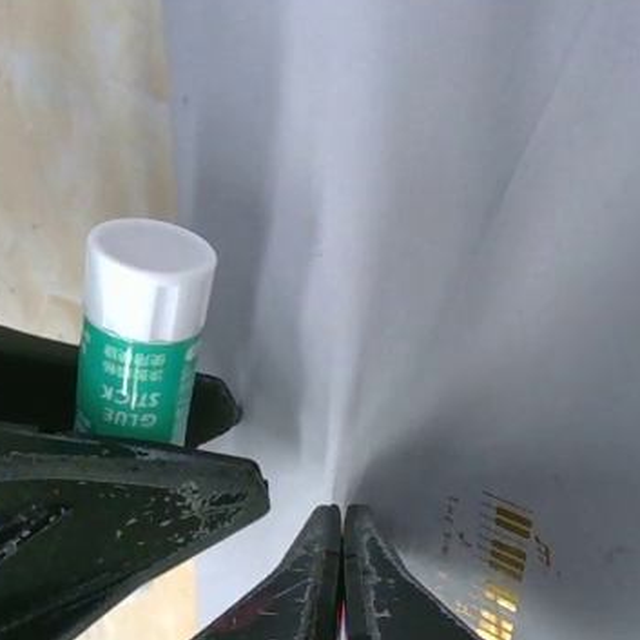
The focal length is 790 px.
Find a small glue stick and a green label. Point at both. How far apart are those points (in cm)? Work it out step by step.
Small glue stick: pixel (149, 258), depth ≈ 11.7 cm
Green label: pixel (133, 374), depth ≈ 12.4 cm
Offset in the image plane ≈ 1.8 cm
Depth offset = 12.4 - 11.7 = 0.7 cm
Total distance = √(offset in the image plane² + depth offset²) = √(1.8² + 0.7²) = 1.9 cm
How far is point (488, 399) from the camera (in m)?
0.127
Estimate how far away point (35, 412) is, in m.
0.144
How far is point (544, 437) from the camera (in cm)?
12.2
